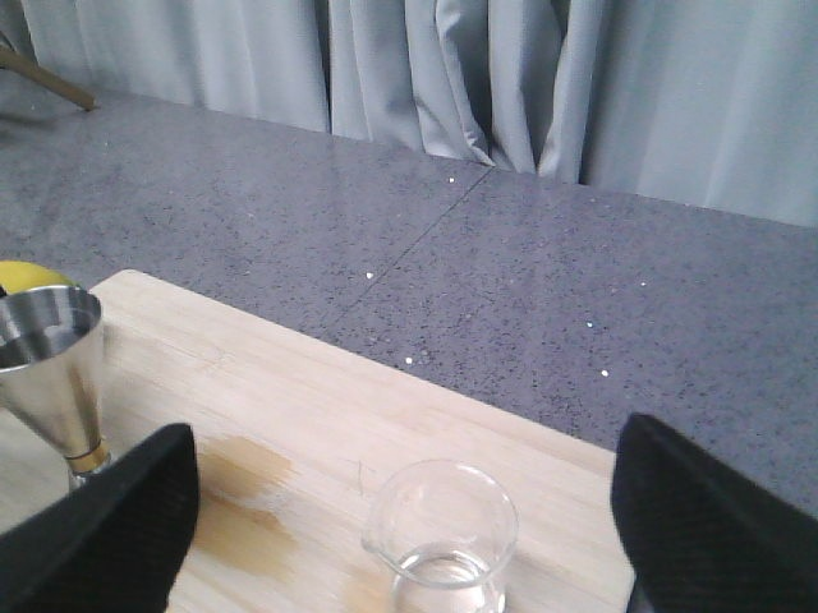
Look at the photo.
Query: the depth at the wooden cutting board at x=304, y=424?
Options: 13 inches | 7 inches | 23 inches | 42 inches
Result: 13 inches
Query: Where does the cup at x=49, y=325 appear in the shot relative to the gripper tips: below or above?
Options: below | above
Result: above
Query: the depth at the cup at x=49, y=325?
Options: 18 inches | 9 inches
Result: 9 inches
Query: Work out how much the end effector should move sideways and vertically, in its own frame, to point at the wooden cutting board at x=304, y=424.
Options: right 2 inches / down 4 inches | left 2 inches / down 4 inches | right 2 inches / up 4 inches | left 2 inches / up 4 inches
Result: left 2 inches / down 4 inches
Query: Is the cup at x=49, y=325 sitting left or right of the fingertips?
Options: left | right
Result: left
